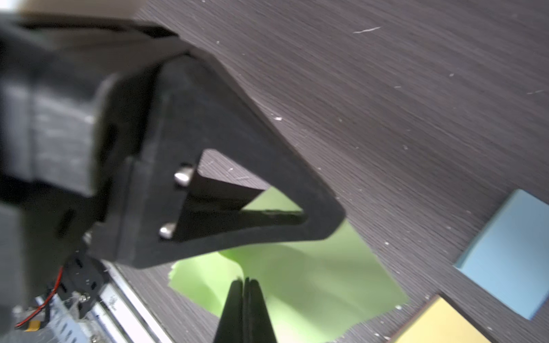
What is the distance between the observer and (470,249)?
0.21 meters

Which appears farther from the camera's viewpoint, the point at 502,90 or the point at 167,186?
the point at 502,90

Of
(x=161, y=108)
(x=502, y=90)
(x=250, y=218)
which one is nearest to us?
(x=161, y=108)

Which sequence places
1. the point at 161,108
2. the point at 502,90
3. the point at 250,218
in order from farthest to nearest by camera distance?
the point at 502,90
the point at 250,218
the point at 161,108

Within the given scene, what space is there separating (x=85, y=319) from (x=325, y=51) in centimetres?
41.3

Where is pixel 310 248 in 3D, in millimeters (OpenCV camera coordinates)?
(15, 31, 103)

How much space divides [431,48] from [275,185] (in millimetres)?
231

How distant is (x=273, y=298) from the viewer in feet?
0.37

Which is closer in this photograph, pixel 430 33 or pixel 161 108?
pixel 161 108

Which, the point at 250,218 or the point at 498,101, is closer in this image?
the point at 250,218

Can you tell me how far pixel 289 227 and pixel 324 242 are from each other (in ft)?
0.07

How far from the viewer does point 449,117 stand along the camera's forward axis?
21.9cm

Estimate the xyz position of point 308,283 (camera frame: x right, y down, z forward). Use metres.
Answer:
(0.015, 0.048, 0.111)

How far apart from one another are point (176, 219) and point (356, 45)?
236 millimetres

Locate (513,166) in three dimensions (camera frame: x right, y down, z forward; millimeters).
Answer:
(191, -4, 211)

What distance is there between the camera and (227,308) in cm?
7.7

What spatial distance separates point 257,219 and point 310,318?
0.06 m

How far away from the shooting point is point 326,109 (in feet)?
0.78

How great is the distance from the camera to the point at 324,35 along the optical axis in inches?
9.40

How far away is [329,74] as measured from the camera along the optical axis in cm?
23.7

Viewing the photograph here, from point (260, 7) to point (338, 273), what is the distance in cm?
26.3

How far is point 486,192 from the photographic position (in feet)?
0.70

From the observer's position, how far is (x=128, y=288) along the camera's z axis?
26.8cm
